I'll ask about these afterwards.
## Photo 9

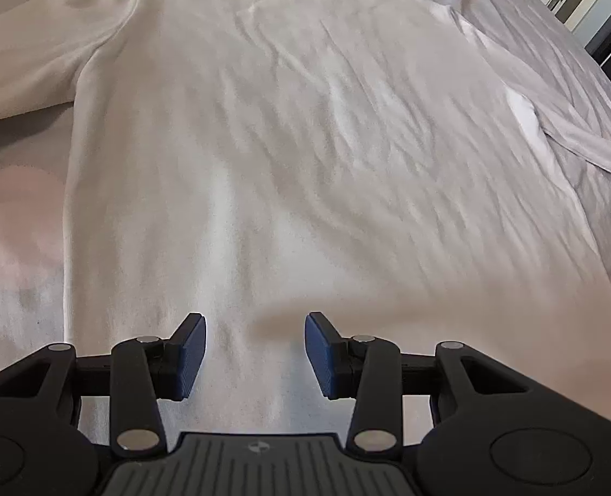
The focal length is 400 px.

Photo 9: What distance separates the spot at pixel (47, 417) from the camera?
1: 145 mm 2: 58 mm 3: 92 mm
2
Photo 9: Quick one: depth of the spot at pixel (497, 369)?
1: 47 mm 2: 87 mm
2
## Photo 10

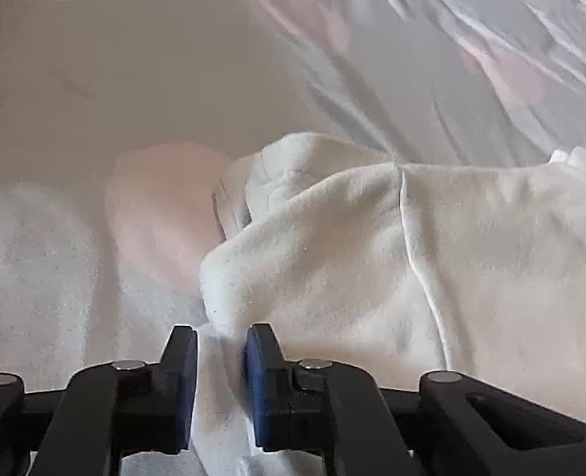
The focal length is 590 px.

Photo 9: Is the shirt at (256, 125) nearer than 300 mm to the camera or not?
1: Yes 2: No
1
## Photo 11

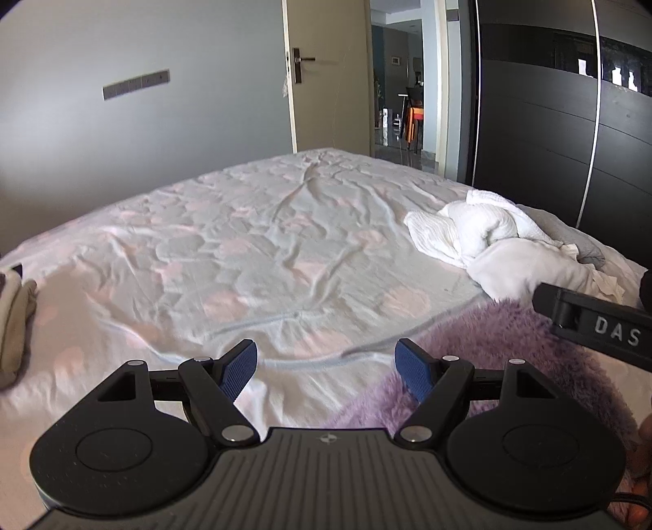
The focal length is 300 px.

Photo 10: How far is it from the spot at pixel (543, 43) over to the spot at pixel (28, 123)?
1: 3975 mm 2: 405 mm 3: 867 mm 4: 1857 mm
2
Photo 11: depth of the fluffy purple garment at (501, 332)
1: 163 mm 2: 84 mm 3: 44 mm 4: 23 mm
1
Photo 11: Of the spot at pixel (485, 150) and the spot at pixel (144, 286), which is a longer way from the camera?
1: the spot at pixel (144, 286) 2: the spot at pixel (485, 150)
2
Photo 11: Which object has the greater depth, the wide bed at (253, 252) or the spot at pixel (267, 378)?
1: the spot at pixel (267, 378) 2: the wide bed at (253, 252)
2
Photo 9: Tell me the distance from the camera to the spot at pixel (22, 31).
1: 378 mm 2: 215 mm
2
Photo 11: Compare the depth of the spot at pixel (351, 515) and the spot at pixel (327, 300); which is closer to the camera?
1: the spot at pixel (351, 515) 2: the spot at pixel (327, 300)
1
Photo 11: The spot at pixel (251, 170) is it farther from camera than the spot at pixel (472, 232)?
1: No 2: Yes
2
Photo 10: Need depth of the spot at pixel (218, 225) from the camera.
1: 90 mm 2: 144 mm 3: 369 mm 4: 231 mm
4
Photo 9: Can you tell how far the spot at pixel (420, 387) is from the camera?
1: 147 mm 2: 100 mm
2
